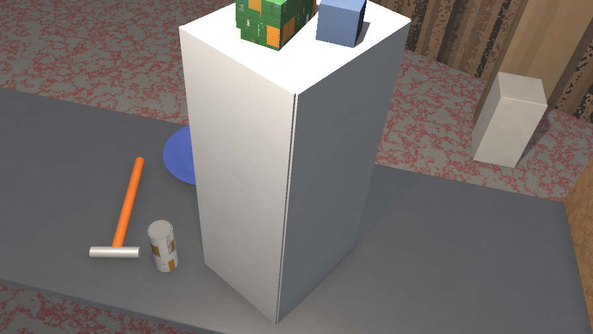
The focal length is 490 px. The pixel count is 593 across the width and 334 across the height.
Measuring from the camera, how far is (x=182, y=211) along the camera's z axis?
4.165 ft

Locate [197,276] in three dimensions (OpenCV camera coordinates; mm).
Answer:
(-228, 252, 1139)

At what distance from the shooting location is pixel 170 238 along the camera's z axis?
1.068 metres

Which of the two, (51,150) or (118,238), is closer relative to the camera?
(118,238)

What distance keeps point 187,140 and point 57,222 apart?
0.415m

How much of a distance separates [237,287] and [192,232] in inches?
8.02

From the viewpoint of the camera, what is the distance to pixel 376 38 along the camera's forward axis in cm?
74.7

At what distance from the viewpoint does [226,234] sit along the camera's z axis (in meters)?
1.000

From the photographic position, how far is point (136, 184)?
50.96 inches

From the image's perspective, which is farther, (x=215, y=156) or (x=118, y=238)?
(x=118, y=238)

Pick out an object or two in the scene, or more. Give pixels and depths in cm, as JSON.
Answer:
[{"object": "hammer", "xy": [123, 222], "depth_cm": 120.2}, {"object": "can", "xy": [163, 245], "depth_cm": 106.5}, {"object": "cube", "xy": [340, 21], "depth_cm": 70.0}]

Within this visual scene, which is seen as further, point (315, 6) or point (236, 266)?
point (236, 266)

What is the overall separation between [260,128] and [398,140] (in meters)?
2.117

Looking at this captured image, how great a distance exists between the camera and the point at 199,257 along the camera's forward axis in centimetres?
117.6

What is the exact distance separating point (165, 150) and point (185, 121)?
54.41 inches

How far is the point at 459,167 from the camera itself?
262.9cm

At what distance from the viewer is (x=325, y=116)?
72.9 cm

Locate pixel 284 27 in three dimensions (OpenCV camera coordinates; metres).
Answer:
(-0.016, -0.194, 0.691)
